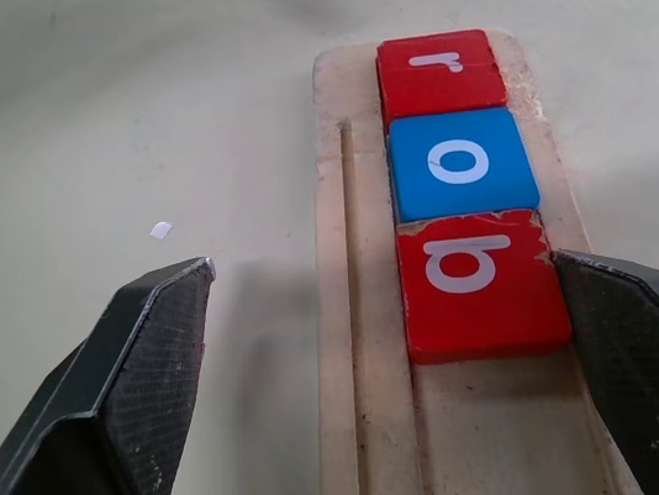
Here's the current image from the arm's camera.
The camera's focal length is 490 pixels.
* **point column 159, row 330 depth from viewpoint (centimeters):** 7.3
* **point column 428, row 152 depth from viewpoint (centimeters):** 11.9
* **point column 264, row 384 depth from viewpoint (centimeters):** 10.4
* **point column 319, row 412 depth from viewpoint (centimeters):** 9.8
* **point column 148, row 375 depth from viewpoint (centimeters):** 6.8
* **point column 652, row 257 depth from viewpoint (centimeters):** 10.9
